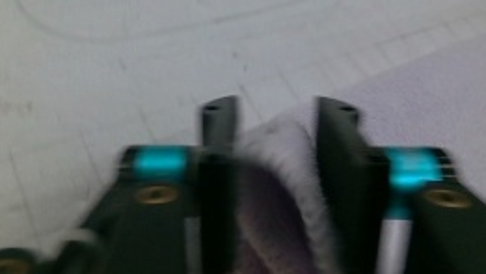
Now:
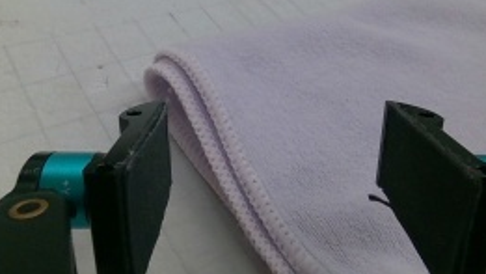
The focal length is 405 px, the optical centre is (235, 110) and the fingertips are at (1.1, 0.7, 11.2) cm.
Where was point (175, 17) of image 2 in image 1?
[248, 93]
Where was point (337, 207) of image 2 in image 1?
out of view
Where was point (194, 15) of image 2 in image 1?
[272, 89]
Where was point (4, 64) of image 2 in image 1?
[10, 191]
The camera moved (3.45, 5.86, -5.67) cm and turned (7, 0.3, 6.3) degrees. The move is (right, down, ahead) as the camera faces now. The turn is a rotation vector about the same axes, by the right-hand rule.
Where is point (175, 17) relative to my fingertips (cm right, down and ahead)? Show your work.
Match in image 1: (248, 93)
Lens distortion: small
Corrected for the turn = (248, 93) rotated by (-7, -0.3, -6.3) degrees = (247, 141)
Disparity in y = 141 - 17 = 124 px
Pixels from centre = 141 - 110 = 31 px
Depth = (focal length * move down - pixels from centre * move ahead) / disparity = (405 * 5.86 - 31 * (-5.67)) / 124 = (2373.3 - (-175.77)) / 124 = 2549.07 / 124 = 20.6 cm
Right of the camera = (x - centre x) * depth / focal length = (175 - 235) * 20.6 / 405 = -3.1 cm
Down from the camera = (y - centre y) * depth / focal length = (17 - 110) * 20.6 / 405 = -4.7 cm
From the fingertips = (right, down, depth) - fingertips = (-3.1, -4.7, 20.6) - (1.1, 0.7, 11.2) = (-4.2, -5.4, 9.4) cm
Between the fingers? no
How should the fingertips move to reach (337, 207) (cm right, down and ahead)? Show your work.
Match in image 1: out of view, so can't triangulate
Estimated depth ≈ 13.2 cm
Right of the camera = (x - centre x) * depth / focal length = (337 - 235) * 13.2 / 405 = 3.3 cm
Down from the camera = (y - centre y) * depth / focal length = (207 - 110) * 13.2 / 405 = 3.2 cm
From the fingertips = (right, down, depth) - fingertips = (3.3, 3.2, 13.2) - (1.1, 0.7, 11.2) = (2.2, 2.5, 2.0) cm
Between the fingers? no
